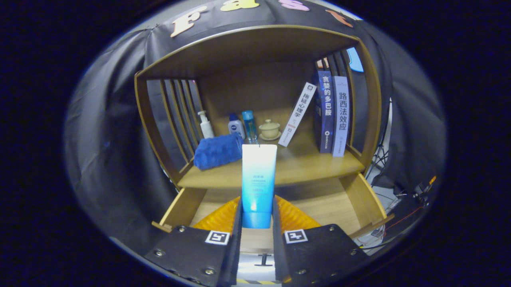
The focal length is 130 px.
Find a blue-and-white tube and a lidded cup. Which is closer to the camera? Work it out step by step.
Blue-and-white tube: at (258, 183), depth ≈ 12.9 cm
Lidded cup: at (270, 129), depth ≈ 48.0 cm
Comparison: 12.9 < 48.0
Closer to the camera: blue-and-white tube
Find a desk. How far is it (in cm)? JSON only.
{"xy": [311, 165], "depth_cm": 32.9}
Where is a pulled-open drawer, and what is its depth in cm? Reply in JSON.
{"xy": [361, 199], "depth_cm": 23.9}
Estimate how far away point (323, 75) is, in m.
0.253
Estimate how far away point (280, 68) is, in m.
0.446
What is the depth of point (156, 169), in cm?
56.1
